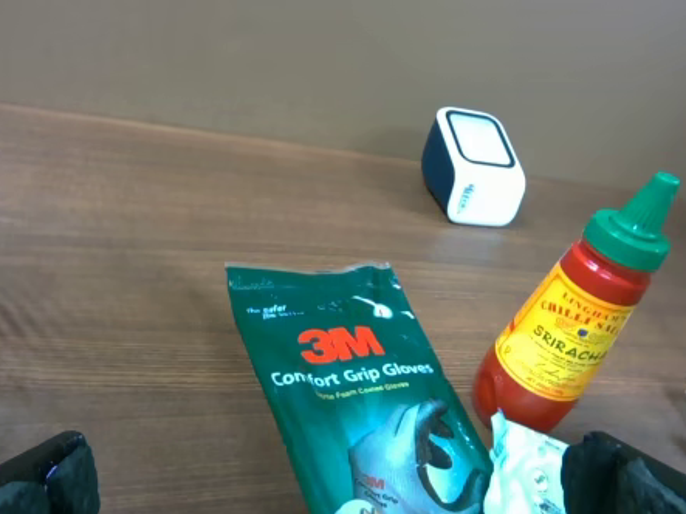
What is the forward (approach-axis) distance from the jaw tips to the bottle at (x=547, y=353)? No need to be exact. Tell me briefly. About 17 cm along the axis.
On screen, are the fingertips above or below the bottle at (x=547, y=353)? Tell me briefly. The fingertips appear below the bottle at (x=547, y=353) in the image.
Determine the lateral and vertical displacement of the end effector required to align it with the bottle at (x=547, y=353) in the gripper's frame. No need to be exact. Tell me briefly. Shift 12 cm to the right and 9 cm down.
